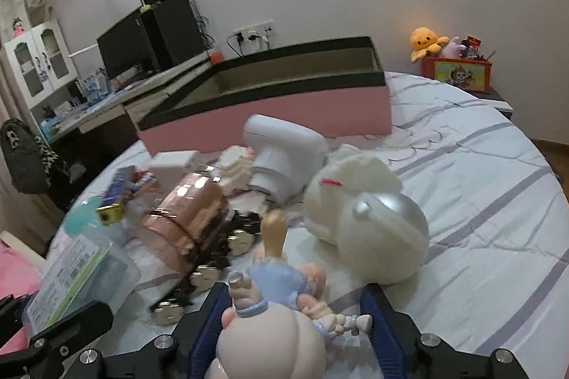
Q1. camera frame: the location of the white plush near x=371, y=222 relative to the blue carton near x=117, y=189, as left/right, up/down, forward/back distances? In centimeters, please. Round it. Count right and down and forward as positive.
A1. (17, 3, -8)

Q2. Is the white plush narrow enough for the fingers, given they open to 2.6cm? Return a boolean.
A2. false

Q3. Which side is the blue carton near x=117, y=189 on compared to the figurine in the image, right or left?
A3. left

